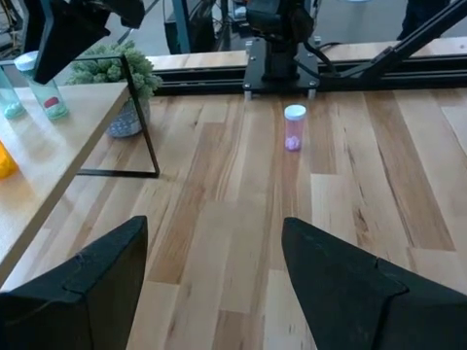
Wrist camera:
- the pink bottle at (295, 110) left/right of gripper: Right.
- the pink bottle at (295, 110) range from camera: 412 millimetres.
